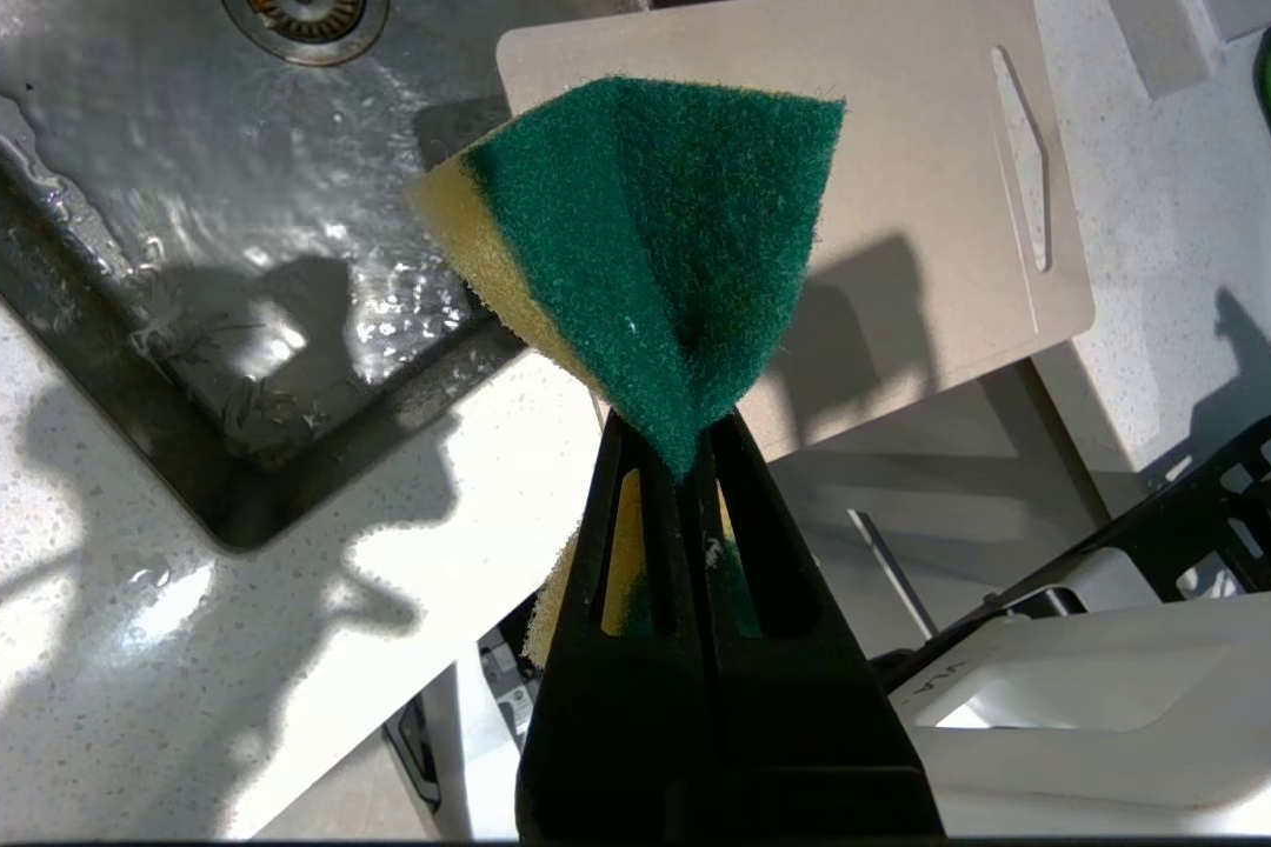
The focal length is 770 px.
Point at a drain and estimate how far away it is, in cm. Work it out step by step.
Location: (334, 37)
Edge pixels: (244, 32), (379, 32)
Size in the image = 379 − 244 = 135 px
Actual size ≈ 8.0 cm
Distance = focal length × actual size / size in the image = 770 × 8.0 / 135 = 45.6 cm
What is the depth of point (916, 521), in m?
0.830
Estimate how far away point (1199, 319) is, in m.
0.573
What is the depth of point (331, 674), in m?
0.358
